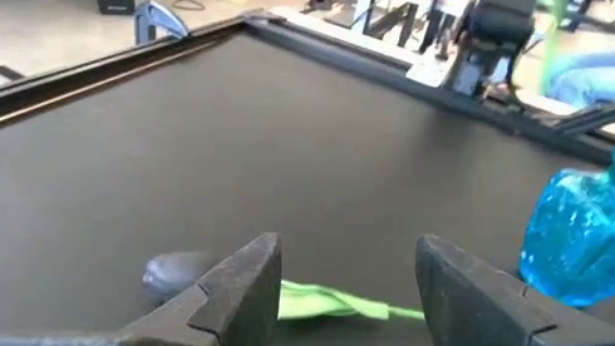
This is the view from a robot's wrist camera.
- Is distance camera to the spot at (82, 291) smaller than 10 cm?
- No.
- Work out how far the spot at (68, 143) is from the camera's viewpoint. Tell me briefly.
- Roughly 36.4 cm from the viewpoint.
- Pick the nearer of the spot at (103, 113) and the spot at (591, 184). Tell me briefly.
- Closer: the spot at (591, 184)
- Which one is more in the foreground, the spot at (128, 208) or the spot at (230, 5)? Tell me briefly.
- The spot at (128, 208) is nearer the lens.
